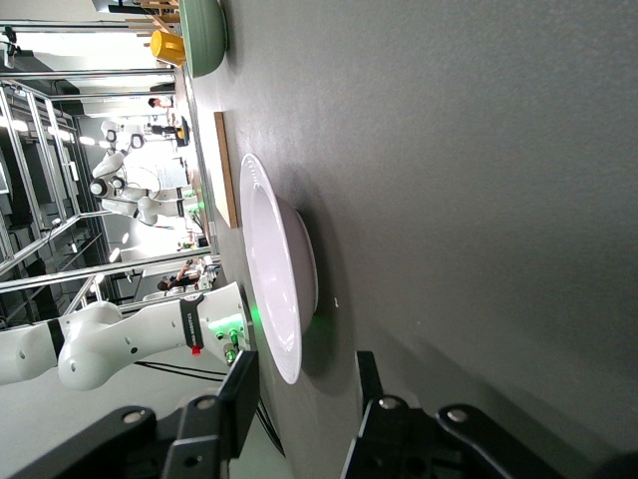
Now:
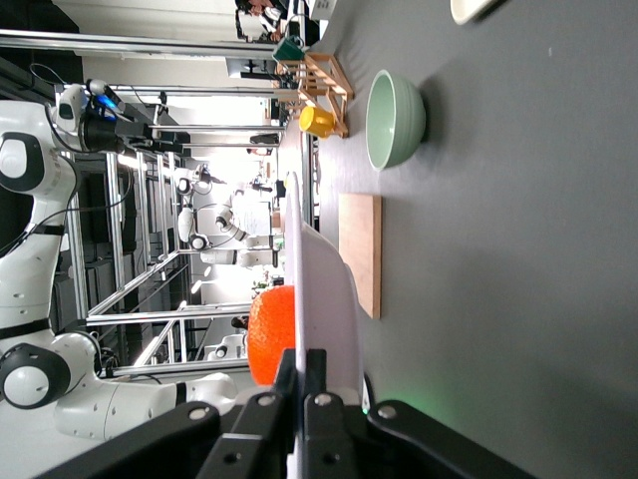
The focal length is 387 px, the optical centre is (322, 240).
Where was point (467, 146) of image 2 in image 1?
[243, 42]
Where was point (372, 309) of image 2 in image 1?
[229, 220]
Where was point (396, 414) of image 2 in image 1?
on the gripper
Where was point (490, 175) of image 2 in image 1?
[253, 63]
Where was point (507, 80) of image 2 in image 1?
out of view
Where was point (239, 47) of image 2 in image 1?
out of view
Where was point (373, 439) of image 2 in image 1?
on the gripper
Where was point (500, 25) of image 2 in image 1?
out of view
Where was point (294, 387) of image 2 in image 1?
on the gripper
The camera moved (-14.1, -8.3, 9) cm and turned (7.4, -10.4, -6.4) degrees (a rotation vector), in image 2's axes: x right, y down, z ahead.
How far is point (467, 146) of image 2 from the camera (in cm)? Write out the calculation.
In image 1: (243, 42)
Lens distortion: small
Corrected for the turn = (243, 42) rotated by (-7.4, 10.4, 6.4) degrees = (335, 101)
Parallax in x = 335 - 467 = -132 px
Pixels from centre = 335 - 322 = 13 px
Depth = (focal length · move right - pixels from centre · move ahead) / parallax = (387 · (-14.1) - 13 · 9) / (-132) = (-5456.7 - 117) / (-132) = -5573.7 / (-132) = 42.2 cm
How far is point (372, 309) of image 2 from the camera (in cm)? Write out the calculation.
In image 1: (229, 220)
Lens distortion: small
Corrected for the turn = (229, 220) rotated by (-7.4, 10.4, 6.4) degrees = (301, 264)
Parallax in x = 301 - 372 = -71 px
Pixels from centre = 301 - 322 = -21 px
Depth = (focal length · move right - pixels from centre · move ahead) / parallax = (387 · (-14.1) - (-21) · 9) / (-71) = (-5456.7 - (-189)) / (-71) = -5267.7 / (-71) = 74.2 cm
